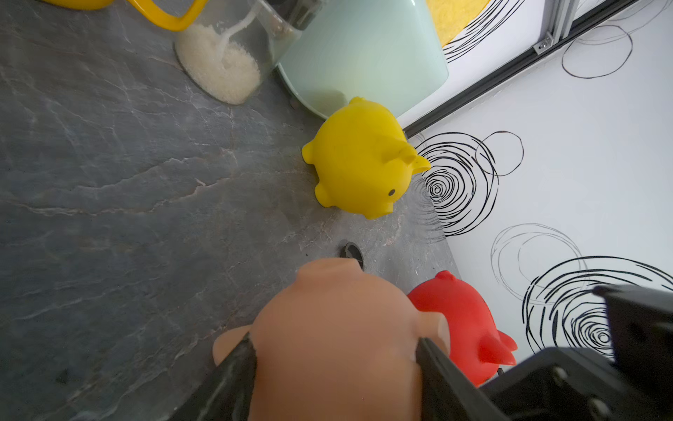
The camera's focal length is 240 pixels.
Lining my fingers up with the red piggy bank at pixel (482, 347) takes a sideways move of fifteen centimetres to the right.
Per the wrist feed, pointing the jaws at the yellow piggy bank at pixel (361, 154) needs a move up.
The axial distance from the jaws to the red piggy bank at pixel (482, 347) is ten centimetres.
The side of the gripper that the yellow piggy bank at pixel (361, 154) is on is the right.
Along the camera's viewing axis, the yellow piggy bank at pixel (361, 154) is twenty-two centimetres out.
